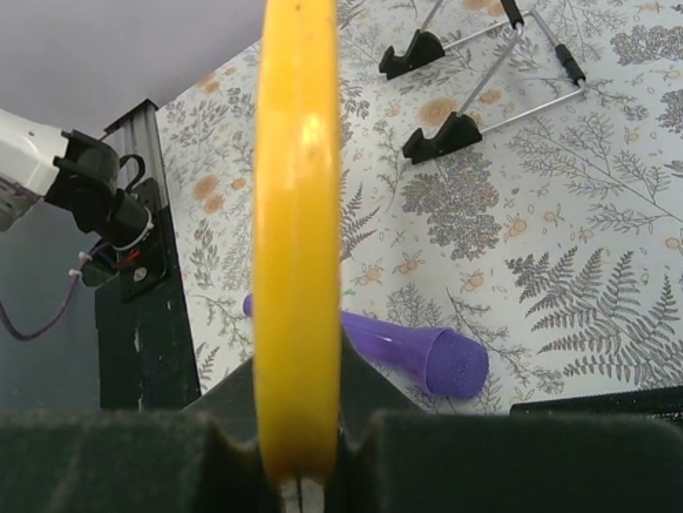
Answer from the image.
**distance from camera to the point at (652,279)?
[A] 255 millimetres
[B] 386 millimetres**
[B] 386 millimetres

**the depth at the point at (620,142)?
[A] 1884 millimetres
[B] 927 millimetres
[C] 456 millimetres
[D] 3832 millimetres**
[C] 456 millimetres

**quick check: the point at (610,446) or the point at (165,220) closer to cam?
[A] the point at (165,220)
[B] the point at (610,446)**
[B] the point at (610,446)

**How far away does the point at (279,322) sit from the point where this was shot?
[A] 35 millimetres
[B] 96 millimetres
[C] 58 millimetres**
[C] 58 millimetres

